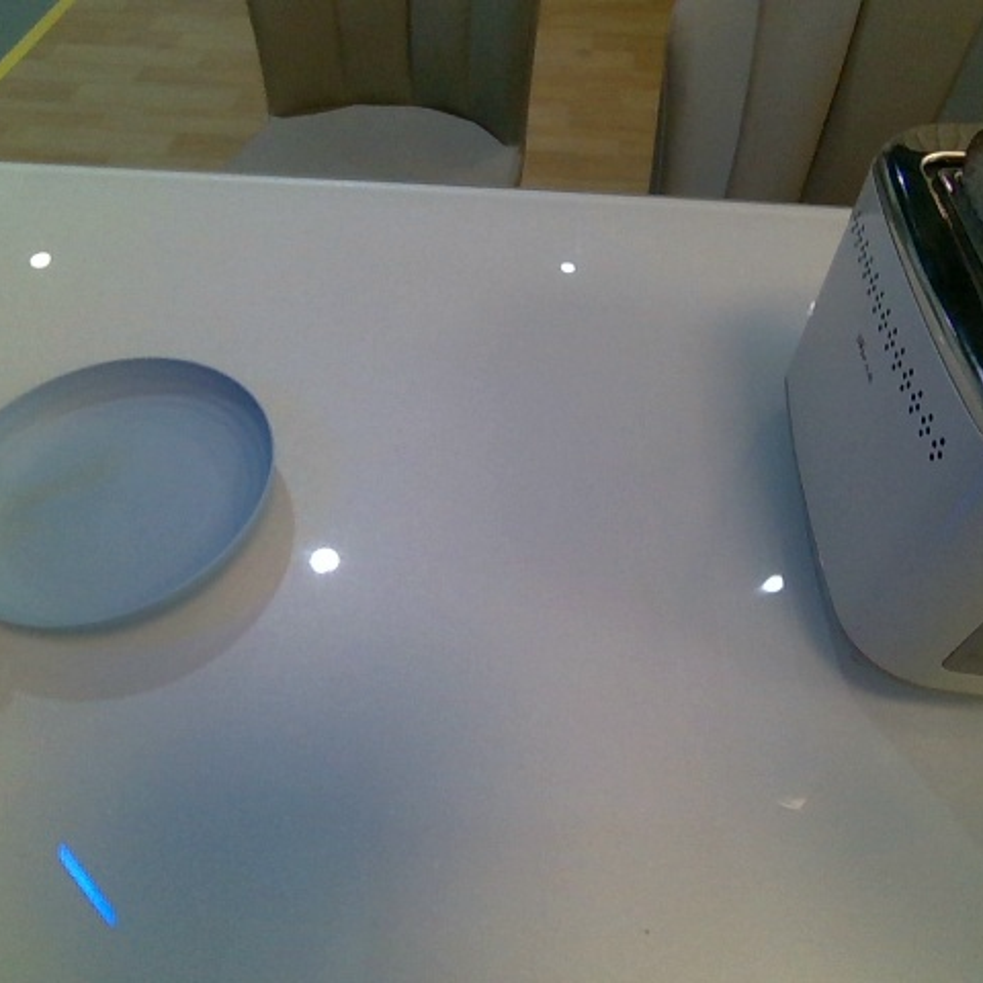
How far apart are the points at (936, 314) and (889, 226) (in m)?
0.069
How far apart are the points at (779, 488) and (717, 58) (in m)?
0.699
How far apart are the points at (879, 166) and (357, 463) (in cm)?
34.1
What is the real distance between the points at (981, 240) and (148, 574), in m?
0.460
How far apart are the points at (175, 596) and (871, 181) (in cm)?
42.7
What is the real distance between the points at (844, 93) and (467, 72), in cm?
57.4
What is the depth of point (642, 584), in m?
0.489
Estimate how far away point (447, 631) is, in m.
0.456
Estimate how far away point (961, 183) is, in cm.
38.3
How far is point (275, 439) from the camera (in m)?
0.506
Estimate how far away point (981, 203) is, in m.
0.365
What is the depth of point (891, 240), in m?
0.383
